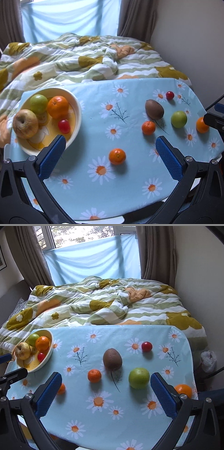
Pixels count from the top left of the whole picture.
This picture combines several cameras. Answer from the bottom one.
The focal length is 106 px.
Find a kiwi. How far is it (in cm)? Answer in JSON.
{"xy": [112, 359], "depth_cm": 26.7}
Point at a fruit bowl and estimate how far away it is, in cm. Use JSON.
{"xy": [49, 353], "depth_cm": 31.1}
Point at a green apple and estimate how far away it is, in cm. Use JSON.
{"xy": [139, 378], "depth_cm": 21.8}
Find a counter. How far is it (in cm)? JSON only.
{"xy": [122, 424], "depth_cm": 19.4}
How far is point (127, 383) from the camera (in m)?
0.256
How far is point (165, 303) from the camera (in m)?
0.684
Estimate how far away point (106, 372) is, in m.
0.284
